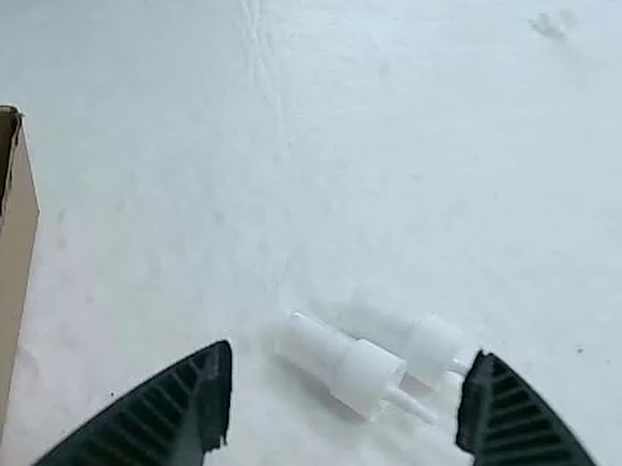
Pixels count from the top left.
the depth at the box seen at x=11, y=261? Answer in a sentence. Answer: That's 0.209 meters.
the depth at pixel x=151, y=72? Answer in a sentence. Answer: That's 0.338 meters.
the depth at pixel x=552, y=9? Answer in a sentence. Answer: That's 0.437 meters.
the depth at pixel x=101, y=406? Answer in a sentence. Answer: That's 0.211 meters.
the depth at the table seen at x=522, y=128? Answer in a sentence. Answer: That's 0.346 meters.
